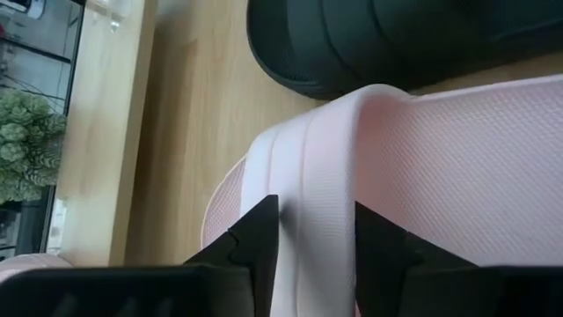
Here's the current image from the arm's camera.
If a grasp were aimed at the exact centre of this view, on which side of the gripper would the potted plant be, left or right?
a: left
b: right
a
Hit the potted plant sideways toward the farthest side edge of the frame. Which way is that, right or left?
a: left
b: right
b
